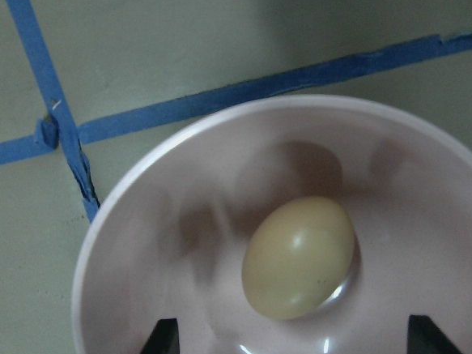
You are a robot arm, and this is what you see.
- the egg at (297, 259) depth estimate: 149 millimetres
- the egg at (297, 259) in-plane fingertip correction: right 2 millimetres, up 32 millimetres
